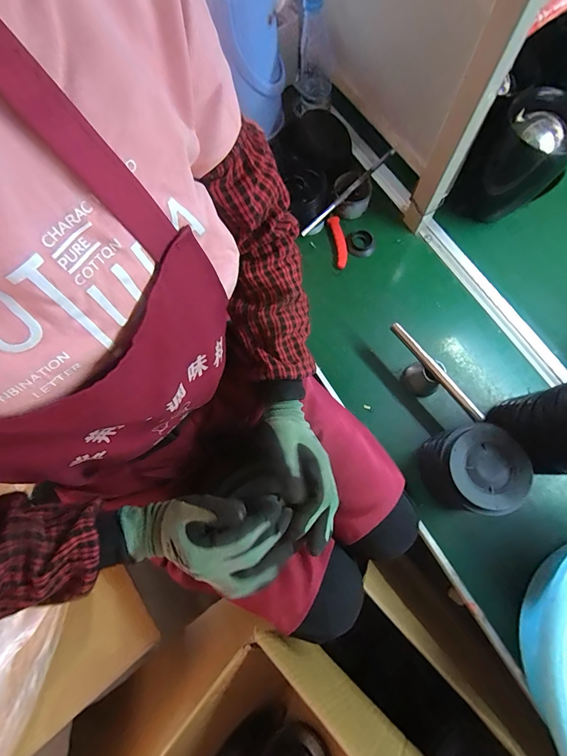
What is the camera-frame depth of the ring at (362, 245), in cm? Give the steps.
Edge pixels: (346, 243), (374, 243)
Physical size parallel to the image plane: about 5.6 cm
Apparent size = 374 - 346 = 28 px
Focal length: about 350 px
Depth = focal length * physical size / apparent size = 350 * 5.6 / 28 = 70.0 cm
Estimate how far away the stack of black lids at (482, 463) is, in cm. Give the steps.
Edge pixels: (418, 467), (532, 468)
Physical size parallel to the image plane: about 17.4 cm
Apparent size = sqrt((532 - 418)^2 + (468 - 467)^2) = 114 px
Depth = focal length * physical size / apparent size = 350 * 17.4 / 114 = 53.4 cm
